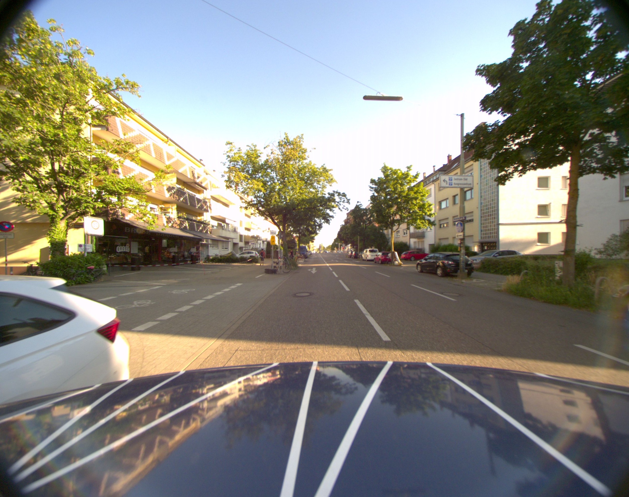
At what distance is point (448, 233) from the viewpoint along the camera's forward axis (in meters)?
30.4

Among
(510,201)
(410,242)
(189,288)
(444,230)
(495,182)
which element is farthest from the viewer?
(410,242)

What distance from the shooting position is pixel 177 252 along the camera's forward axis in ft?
71.0

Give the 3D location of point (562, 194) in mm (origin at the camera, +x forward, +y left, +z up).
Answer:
(21640, -24186, 5572)

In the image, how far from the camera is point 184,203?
830 inches

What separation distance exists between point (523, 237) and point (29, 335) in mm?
30236

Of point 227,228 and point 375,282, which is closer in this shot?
point 375,282

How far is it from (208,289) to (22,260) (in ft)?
44.7

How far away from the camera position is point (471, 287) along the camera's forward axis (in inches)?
386

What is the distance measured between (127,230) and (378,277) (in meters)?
17.7

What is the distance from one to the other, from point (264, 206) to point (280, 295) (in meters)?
12.4

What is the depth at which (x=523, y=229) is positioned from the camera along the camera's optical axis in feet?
71.2

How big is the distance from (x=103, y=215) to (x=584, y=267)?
86.1ft

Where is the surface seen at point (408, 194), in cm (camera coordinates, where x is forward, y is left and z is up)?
(2112, -885, 545)

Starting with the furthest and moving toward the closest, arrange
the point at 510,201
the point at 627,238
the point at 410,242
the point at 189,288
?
the point at 410,242 > the point at 510,201 > the point at 627,238 > the point at 189,288

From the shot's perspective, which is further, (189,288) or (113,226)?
(113,226)

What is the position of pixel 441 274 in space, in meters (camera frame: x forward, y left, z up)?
(12.89, -7.32, -1.39)

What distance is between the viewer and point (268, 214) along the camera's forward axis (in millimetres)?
20784

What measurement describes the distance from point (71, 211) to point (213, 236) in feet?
40.9

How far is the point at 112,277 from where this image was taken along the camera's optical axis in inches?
548

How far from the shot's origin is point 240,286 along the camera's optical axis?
33.5 ft

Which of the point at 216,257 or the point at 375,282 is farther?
the point at 216,257

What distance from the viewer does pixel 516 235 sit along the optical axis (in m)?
21.7
